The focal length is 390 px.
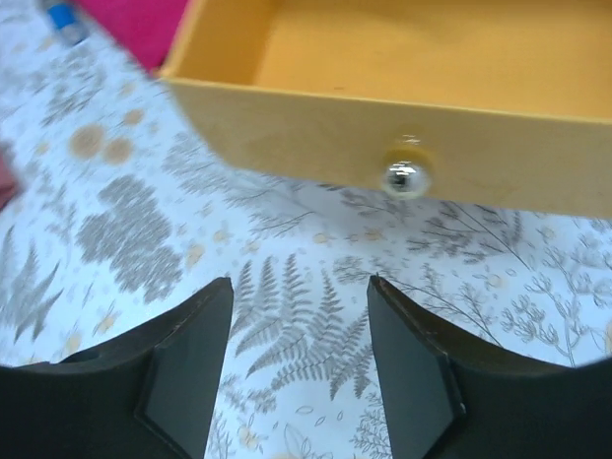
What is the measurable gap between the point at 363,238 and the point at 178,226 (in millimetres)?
163

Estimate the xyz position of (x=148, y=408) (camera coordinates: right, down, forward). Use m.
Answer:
(-0.029, 0.033, 0.071)

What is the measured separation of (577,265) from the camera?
10.95 inches

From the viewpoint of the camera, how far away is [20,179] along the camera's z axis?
1.289ft

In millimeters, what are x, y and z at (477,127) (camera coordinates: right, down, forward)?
(65, -39, 147)

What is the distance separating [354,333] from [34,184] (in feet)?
1.149

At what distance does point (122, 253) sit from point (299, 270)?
0.164 metres

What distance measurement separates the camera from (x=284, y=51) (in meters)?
0.255

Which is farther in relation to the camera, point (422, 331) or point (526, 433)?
point (422, 331)

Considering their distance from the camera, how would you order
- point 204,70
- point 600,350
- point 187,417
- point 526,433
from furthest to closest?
1. point 600,350
2. point 204,70
3. point 187,417
4. point 526,433

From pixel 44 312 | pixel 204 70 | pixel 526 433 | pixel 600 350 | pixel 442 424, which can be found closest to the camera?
pixel 526 433

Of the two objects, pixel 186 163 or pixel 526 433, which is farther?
pixel 186 163

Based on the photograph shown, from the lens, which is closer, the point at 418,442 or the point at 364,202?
the point at 418,442

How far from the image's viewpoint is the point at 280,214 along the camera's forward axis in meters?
0.331

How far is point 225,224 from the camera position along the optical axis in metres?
0.337

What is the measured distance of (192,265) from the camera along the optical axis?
1.085ft

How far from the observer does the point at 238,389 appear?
0.963 ft

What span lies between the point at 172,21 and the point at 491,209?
355 millimetres

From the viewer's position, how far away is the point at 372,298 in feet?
0.475

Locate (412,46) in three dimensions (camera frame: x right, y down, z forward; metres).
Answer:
(0.065, -0.112, 0.239)

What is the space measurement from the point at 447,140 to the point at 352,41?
0.126 m

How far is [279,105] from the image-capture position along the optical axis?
0.164 m

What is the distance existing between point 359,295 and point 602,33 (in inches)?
8.62
